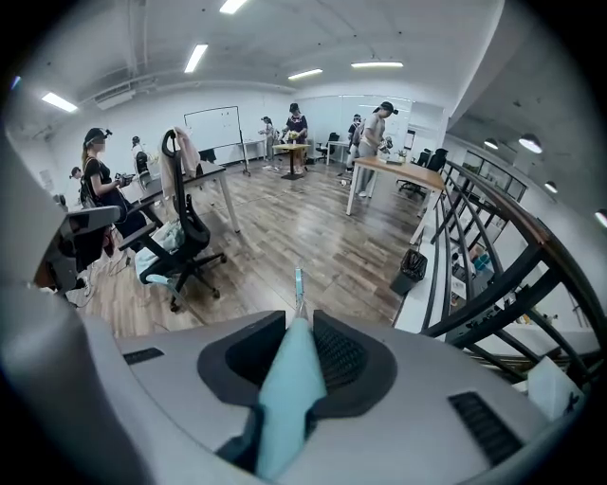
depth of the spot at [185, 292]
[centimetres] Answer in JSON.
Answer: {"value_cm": 103.2}
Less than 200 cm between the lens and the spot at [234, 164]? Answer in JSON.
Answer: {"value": false}
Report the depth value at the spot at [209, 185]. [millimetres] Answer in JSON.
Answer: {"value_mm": 3092}
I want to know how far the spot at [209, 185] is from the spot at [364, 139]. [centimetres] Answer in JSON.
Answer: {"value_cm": 351.1}
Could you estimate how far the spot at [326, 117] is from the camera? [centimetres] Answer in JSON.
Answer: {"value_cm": 409.9}
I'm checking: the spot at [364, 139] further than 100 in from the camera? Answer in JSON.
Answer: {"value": false}
